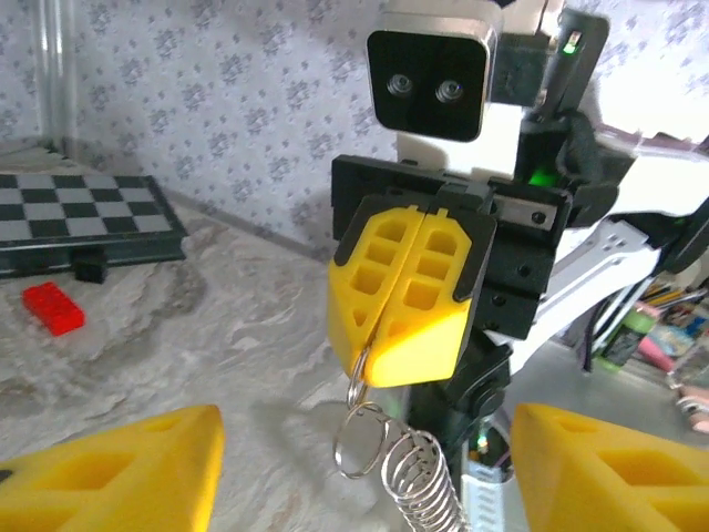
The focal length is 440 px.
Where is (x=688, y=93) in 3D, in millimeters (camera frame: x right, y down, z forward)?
(437, -230, 572)

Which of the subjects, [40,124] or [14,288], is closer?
[14,288]

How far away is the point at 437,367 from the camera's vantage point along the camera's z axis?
0.482 ft

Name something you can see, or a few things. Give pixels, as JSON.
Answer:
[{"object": "coiled spring", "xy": [421, 482]}, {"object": "metal keyring", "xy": [360, 438]}]

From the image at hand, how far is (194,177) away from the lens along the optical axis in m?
0.800

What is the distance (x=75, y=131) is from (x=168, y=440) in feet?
3.059

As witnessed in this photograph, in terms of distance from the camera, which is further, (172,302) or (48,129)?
(48,129)

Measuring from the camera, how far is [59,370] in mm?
422

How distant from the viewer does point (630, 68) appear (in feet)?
1.881

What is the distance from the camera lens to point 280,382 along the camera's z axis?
498 millimetres

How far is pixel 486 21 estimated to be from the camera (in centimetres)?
13.2

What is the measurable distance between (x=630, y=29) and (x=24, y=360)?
797 millimetres

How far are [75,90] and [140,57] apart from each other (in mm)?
155

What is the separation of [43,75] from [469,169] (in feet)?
2.787

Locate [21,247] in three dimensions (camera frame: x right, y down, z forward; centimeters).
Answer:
(-38.3, -2.2, 48.6)

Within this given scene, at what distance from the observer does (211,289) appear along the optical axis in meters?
0.590

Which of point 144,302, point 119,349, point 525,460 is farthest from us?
point 144,302

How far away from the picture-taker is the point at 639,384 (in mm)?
732
